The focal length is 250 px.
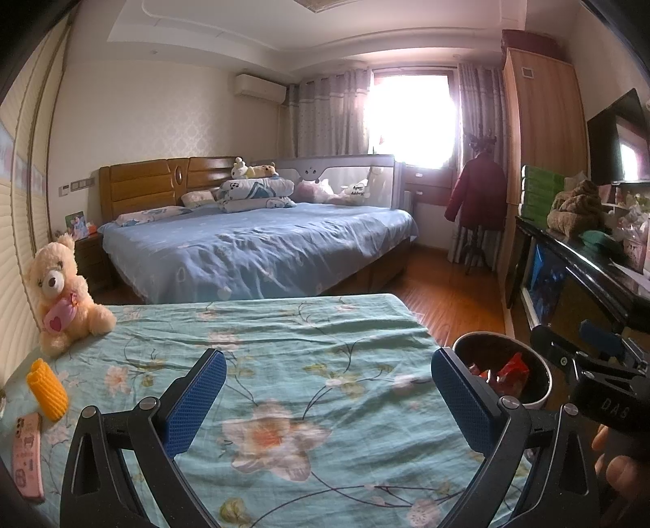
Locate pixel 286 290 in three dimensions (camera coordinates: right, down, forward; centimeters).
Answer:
(-12.5, 3.1, 75.1)

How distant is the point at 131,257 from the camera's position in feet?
2.637

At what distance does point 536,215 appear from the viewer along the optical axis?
1.163 meters

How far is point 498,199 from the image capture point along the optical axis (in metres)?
1.733

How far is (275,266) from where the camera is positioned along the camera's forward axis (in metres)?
0.717

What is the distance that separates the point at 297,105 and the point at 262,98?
20.23 inches

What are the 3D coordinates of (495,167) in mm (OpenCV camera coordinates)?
(1499, -1016, 1737)

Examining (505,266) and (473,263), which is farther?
(473,263)

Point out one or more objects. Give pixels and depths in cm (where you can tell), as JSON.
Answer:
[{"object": "yellow foam sleeve", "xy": [47, 390]}, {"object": "cream teddy bear", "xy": [61, 292]}, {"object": "teal floral sheet", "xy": [284, 365], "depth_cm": 33.7}, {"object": "pink phone", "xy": [26, 454]}, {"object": "large blue bed", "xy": [252, 243], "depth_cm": 72.0}]

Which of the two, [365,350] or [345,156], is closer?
[365,350]

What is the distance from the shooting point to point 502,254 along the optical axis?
188.5cm

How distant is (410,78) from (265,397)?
10.535 feet

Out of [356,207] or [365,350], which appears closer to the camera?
[365,350]

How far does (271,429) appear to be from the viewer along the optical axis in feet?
0.763

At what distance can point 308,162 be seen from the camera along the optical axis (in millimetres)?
2301

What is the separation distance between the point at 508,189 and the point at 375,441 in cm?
225.1

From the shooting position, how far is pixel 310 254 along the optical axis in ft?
2.765

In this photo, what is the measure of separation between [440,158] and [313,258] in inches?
88.87
